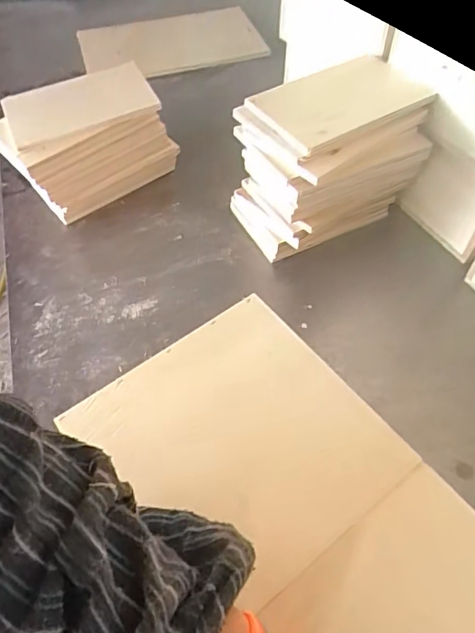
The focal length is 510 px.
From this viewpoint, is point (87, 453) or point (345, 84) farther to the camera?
point (345, 84)

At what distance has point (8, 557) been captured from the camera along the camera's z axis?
22.3 centimetres

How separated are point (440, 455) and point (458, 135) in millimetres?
355

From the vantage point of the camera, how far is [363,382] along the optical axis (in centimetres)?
56.0

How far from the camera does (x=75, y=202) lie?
0.694 meters

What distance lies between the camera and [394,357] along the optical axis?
589 millimetres

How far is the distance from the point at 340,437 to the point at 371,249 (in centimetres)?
36.8

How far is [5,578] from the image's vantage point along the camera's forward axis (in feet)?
0.731

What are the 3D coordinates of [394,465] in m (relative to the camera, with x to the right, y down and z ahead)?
(0.116, 0.109, 0.373)

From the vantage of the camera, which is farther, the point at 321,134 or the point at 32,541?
the point at 321,134

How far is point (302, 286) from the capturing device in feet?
2.115

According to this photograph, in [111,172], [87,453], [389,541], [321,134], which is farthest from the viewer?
[111,172]

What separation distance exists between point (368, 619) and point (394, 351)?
13.02 inches

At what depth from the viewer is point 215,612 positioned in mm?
244

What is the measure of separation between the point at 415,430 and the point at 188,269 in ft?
1.097

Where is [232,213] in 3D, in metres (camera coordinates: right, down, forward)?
(-0.007, -0.142, 0.698)

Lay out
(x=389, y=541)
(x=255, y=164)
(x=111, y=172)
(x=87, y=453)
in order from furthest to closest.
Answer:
(x=111, y=172), (x=255, y=164), (x=389, y=541), (x=87, y=453)

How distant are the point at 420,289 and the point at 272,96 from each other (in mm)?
305

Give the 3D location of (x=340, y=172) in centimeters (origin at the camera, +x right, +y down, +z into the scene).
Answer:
(11.3, -15.8, 55.7)

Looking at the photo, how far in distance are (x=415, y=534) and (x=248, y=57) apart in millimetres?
951

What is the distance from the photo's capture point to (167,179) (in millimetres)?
759

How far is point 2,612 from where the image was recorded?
22.3 cm

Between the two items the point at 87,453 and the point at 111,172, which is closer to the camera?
the point at 87,453
